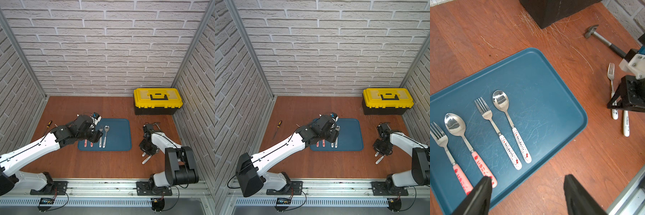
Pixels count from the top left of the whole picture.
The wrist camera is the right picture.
the tray at (546, 78) lateral side: Right.
distance from camera to the tray at (546, 78): 0.351 m.
